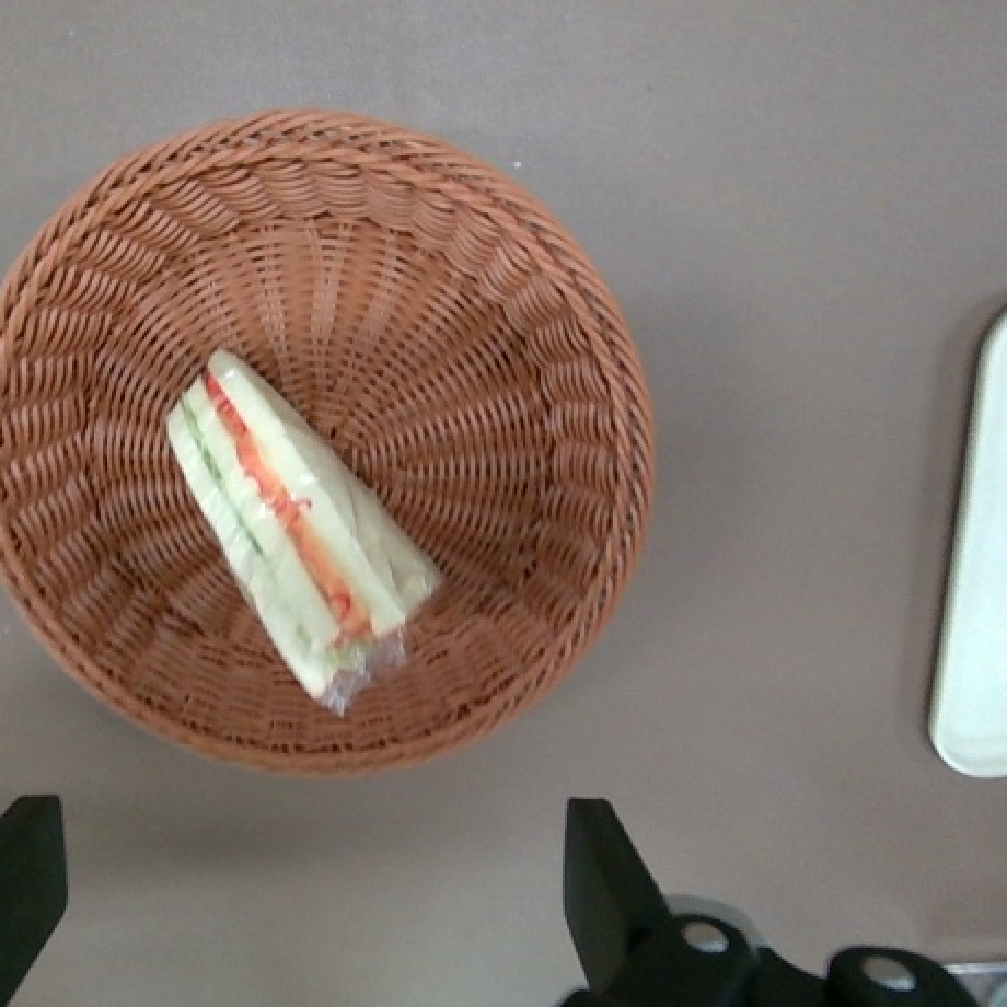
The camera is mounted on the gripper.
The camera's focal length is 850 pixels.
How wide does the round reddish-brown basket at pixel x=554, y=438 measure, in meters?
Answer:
0.288 meters
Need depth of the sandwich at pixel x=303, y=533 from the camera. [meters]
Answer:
0.325 meters
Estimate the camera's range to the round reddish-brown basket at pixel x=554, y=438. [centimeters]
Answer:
39.3 centimeters
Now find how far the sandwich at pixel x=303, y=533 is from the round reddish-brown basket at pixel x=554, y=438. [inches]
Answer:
5.4 inches
